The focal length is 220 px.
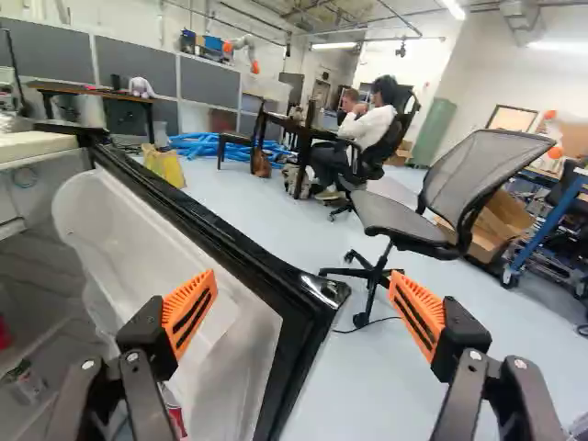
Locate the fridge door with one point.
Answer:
(175, 266)

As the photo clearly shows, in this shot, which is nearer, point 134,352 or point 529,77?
point 134,352

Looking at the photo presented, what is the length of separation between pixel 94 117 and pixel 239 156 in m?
1.699

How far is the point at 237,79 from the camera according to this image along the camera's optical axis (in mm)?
3263

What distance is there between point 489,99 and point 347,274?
627.9 centimetres

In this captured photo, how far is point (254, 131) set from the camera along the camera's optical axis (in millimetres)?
2947

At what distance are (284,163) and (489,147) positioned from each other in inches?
115.49

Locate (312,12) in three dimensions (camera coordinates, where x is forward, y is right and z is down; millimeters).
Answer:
(6238, 263, -6385)

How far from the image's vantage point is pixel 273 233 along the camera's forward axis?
1793 millimetres

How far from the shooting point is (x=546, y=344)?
1.354 m

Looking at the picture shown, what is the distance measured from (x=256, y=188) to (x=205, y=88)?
180.3cm

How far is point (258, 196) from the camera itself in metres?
2.419

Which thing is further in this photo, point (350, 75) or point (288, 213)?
point (350, 75)

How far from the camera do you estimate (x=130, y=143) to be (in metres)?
2.768

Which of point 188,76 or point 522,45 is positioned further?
point 522,45

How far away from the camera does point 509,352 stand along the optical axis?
123.6 cm

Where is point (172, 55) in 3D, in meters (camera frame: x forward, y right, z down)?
(2.666, -1.642, -2.191)

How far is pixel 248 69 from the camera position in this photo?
11.458 feet
